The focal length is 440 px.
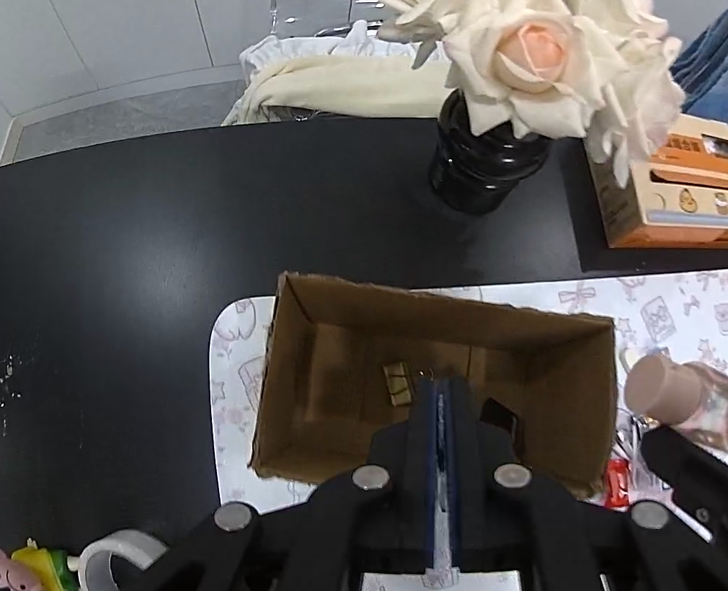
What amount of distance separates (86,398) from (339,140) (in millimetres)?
342

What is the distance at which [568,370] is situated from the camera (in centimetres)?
27.7

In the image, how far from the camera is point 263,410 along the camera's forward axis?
0.22 meters

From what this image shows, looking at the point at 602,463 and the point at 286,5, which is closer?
the point at 602,463

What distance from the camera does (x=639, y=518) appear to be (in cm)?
6.1

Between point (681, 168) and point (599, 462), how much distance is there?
311mm

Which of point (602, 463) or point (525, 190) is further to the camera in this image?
point (525, 190)

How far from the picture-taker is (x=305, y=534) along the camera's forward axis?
68 millimetres

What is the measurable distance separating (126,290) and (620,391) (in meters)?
0.47

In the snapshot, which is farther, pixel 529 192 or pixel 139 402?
pixel 529 192

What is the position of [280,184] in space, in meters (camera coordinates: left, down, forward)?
(0.079, -0.101, 0.395)

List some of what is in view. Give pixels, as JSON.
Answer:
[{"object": "cardboard box", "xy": [357, 316]}]

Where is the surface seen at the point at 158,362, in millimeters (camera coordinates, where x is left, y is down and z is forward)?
(180, 58, 352)

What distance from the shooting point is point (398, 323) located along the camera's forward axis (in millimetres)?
312

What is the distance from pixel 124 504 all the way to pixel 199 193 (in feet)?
0.96

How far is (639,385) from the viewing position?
0.11 m

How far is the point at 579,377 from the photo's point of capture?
0.26 metres

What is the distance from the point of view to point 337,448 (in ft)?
1.09
